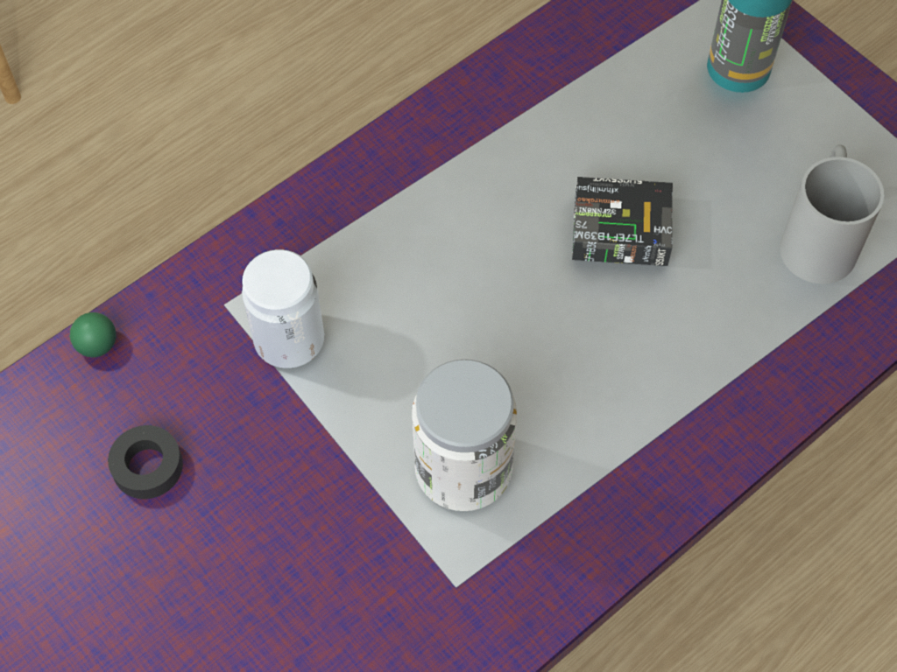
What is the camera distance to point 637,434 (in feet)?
4.19

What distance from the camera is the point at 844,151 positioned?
4.316 feet

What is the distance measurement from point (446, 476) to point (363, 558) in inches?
4.25

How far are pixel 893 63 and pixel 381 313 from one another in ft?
5.24

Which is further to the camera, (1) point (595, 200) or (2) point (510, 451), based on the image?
(1) point (595, 200)

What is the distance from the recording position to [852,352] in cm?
131.7

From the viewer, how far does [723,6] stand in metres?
1.38

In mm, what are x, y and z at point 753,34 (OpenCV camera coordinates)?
(281, -278, 1379)

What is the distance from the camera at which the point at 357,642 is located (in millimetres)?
1191

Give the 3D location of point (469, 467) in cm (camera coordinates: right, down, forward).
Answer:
(1.6, 10.2, 116.0)

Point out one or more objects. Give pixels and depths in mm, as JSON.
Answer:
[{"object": "box", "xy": [623, 221], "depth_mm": 1344}]

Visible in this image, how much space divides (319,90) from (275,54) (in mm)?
113

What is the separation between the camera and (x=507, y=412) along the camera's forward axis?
114.5cm

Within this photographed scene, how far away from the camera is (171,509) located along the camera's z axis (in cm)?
124.6

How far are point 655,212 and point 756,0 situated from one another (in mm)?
210

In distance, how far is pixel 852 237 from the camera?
1.28 metres

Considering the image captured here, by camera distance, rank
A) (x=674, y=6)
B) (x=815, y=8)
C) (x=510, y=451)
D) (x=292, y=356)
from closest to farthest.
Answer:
(x=510, y=451)
(x=292, y=356)
(x=674, y=6)
(x=815, y=8)

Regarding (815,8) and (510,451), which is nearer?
(510,451)
